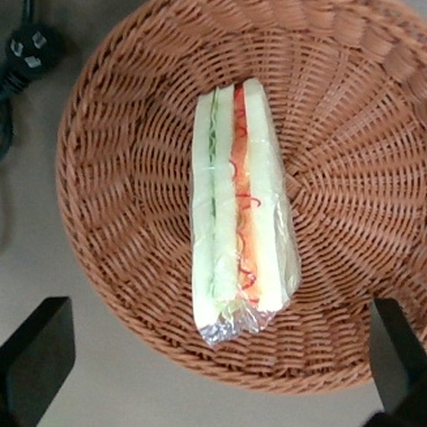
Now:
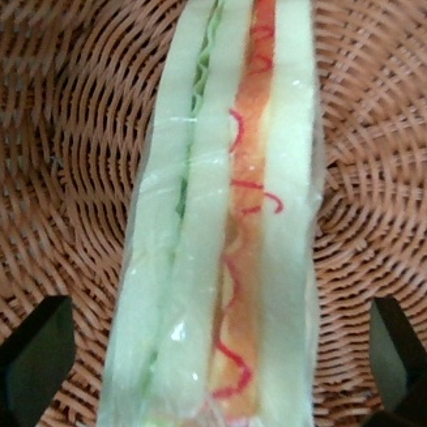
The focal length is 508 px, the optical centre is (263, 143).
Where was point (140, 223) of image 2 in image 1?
[196, 222]
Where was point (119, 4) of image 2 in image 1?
[159, 103]
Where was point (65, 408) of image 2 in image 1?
[169, 339]
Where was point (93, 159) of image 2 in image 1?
[159, 193]
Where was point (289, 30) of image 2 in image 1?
[252, 112]
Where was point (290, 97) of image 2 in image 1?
[257, 148]
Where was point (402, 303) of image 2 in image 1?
[354, 246]
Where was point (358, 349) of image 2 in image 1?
[337, 279]
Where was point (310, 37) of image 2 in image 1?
[264, 113]
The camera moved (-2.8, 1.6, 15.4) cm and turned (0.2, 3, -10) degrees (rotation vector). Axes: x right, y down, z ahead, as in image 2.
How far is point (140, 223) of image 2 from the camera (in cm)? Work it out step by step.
Same point in image 1: (196, 222)
Lens distortion: small
Without the rotation = (196, 222) rotated by (-0.2, -3, 10) degrees = (156, 209)
Shift in x = 156 - 140 = 16 px
Pixels from centre = 156 - 263 = -107 px
Depth = (focal length * move right - pixels from centre * move ahead) / shift = (508 * (-2.8) - (-107) * 15.4) / 16 = (-1422.4 - (-1647.8)) / 16 = 225.4 / 16 = 14.1 cm
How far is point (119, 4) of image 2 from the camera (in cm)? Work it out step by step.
Same point in image 1: (159, 103)
Lens distortion: small
Without the rotation = (159, 103) rotated by (-0.2, -3, 10) degrees = (140, 84)
Shift in y = 84 - 4 = 80 px
Pixels from centre = 84 - 143 = -59 px
Depth = (focal length * move down - pixels from centre * move ahead) / shift = (508 * 1.6 - (-59) * 15.4) / 80 = (812.8 - (-908.6)) / 80 = 1721.4 / 80 = 21.5 cm
